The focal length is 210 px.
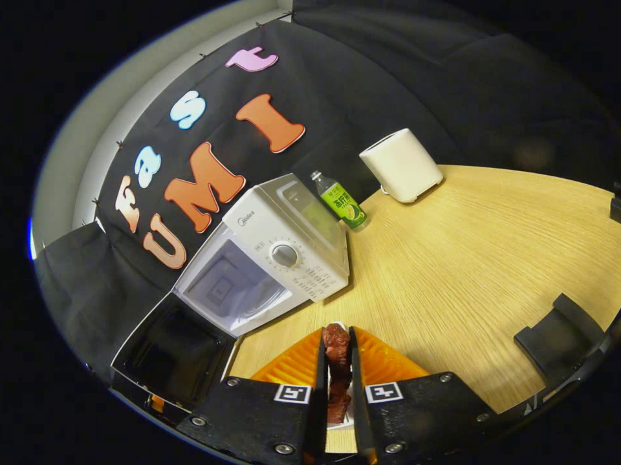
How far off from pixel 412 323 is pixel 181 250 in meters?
0.99

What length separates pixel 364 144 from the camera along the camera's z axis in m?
0.65

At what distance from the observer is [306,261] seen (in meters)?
0.32

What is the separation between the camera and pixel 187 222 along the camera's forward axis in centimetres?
79.9

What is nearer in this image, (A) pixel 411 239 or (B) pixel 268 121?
(A) pixel 411 239

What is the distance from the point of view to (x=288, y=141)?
0.67 metres

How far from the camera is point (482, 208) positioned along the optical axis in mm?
235

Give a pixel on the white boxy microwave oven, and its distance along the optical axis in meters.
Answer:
(282, 248), 0.313 meters

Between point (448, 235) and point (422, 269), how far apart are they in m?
0.08

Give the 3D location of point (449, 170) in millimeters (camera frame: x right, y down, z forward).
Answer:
(349, -187, 416)

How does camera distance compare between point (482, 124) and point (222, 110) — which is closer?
point (482, 124)

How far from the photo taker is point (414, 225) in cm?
35.6

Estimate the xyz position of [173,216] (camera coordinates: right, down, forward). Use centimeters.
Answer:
(-63.6, -8.6, 79.2)

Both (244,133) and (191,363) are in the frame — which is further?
(244,133)

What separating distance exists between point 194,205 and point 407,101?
3.170 ft

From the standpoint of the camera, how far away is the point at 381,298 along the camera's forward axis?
26.7 centimetres

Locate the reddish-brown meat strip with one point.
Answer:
(336, 345)

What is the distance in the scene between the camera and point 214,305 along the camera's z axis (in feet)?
1.57

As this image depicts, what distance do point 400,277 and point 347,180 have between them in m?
0.52

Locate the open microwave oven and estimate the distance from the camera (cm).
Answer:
[256, 258], 33.1 cm
